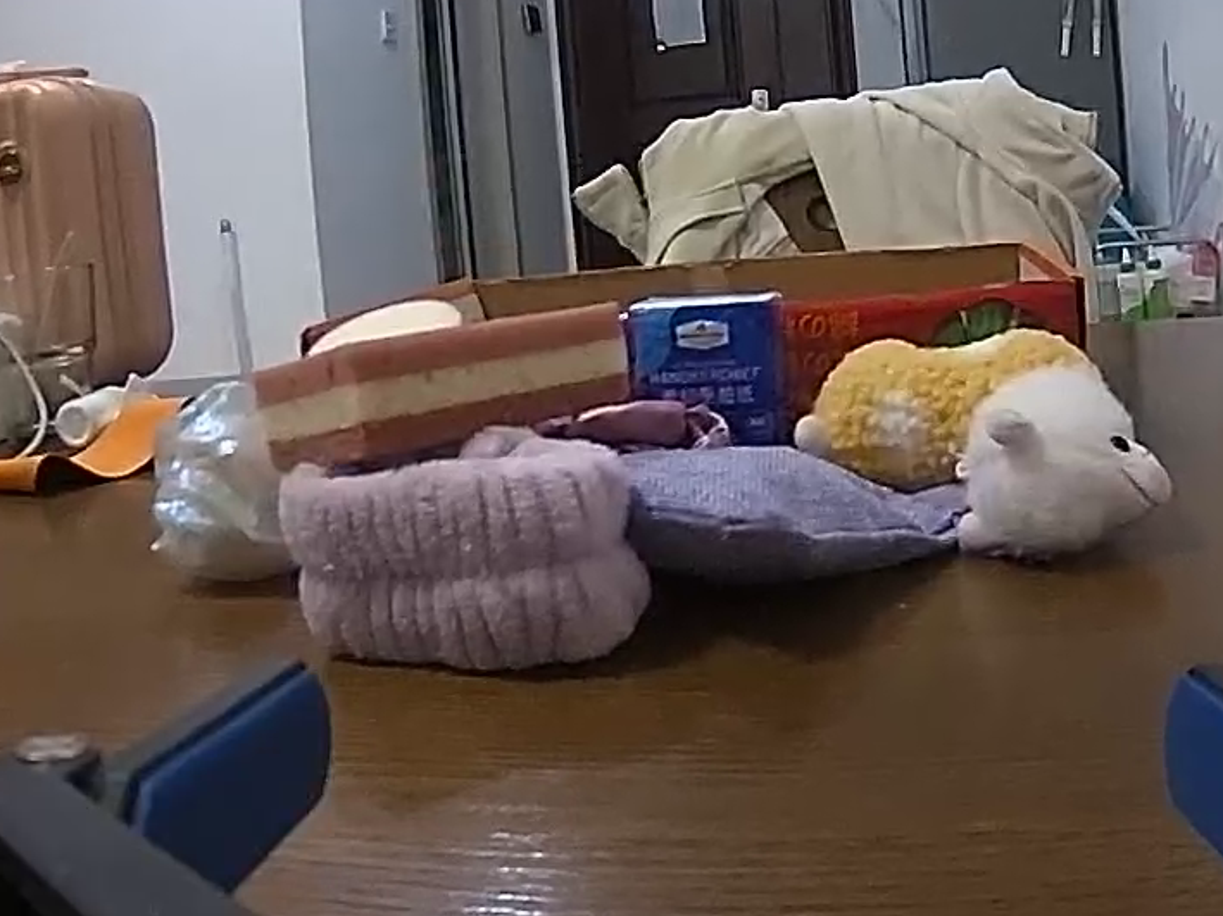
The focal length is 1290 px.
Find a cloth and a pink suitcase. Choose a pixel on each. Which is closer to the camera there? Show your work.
Cloth: pixel (935, 164), depth ≈ 137.5 cm
Pink suitcase: pixel (6, 173), depth ≈ 75.9 cm
Comparison: 75.9 < 137.5
Closer: pink suitcase
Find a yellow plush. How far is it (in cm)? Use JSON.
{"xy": [897, 406], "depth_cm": 43.8}
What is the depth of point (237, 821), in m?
0.106
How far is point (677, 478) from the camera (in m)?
0.346
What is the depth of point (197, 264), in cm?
304.7
